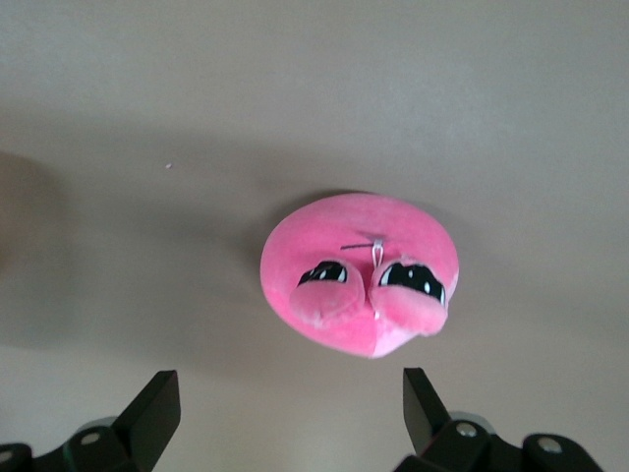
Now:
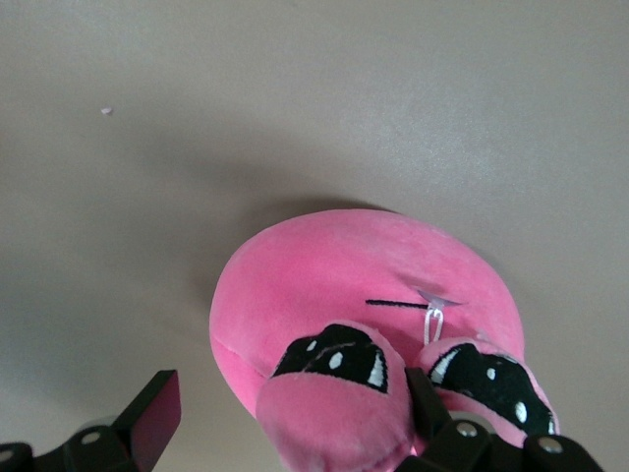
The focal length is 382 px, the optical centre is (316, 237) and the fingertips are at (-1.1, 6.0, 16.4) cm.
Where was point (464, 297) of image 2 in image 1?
[399, 236]
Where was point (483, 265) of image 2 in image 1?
[418, 214]
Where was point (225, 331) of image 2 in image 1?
[270, 281]
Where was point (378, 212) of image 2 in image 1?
[349, 195]
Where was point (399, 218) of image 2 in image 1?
[361, 196]
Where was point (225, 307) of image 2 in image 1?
[267, 268]
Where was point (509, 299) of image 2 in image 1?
[440, 232]
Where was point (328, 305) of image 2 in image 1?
[320, 254]
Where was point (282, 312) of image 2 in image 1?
[297, 263]
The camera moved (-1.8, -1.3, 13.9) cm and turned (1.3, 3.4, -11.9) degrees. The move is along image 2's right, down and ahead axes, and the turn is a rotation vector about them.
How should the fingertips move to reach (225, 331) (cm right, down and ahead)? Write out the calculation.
Same point in image 1: (270, 281)
Lens distortion: small
Without the rotation = (270, 281) rotated by (-1.3, -3.4, 11.9) degrees = (238, 277)
Shift in y = 277 - 331 = -54 px
Pixels from centre = 277 - 237 = 40 px
Depth = (focal length × move down - pixels from centre × move ahead) / shift = (382 × (-1.3) - 40 × 13.9) / (-54) = (-496.6 - 556) / (-54) = -1052.6 / (-54) = 19.5 cm
Right of the camera = (x - centre x) × depth / focal length = (225 - 316) × 19.5 / 382 = -4.6 cm
Down from the camera = (y - centre y) × depth / focal length = (331 - 237) × 19.5 / 382 = 4.8 cm
From the fingertips = (right, down, depth) - fingertips = (-4.6, 4.8, 19.5) - (-1.1, 6.0, 16.4) = (-3.5, -1.2, 3.1) cm
Between the fingers? no
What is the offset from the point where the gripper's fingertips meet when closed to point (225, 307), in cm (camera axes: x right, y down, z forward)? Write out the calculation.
Same point in image 1: (267, 268)
Lens distortion: small
Without the rotation = (267, 268) rotated by (-1.3, -3.4, 11.9) degrees = (237, 264)
Shift in y = 264 - 307 = -43 px
Pixels from centre = 264 - 237 = 27 px
Depth = (focal length × move down - pixels from centre × move ahead) / shift = (382 × (-1.3) - 27 × 13.9) / (-43) = (-496.6 - 375.3) / (-43) = -871.9 / (-43) = 20.3 cm
Right of the camera = (x - centre x) × depth / focal length = (225 - 316) × 20.3 / 382 = -4.8 cm
Down from the camera = (y - centre y) × depth / focal length = (307 - 237) × 20.3 / 382 = 3.7 cm
From the fingertips = (right, down, depth) - fingertips = (-4.8, 3.7, 20.3) - (-1.1, 6.0, 16.4) = (-3.7, -2.3, 3.9) cm
Between the fingers? no
